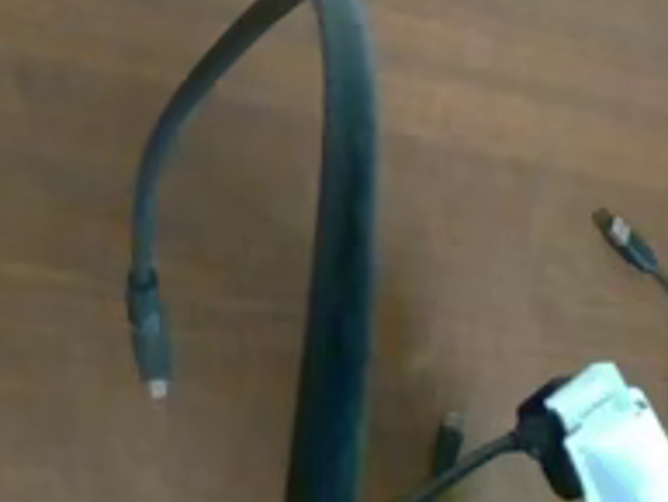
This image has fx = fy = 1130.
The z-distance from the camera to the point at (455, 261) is 52.4 centimeters.
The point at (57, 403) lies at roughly 42.3 centimeters from the camera.
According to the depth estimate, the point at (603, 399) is 42.2 centimeters from the camera.
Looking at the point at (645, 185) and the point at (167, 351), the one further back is the point at (645, 185).
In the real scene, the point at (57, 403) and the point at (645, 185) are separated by 33.0 centimeters, point to point.
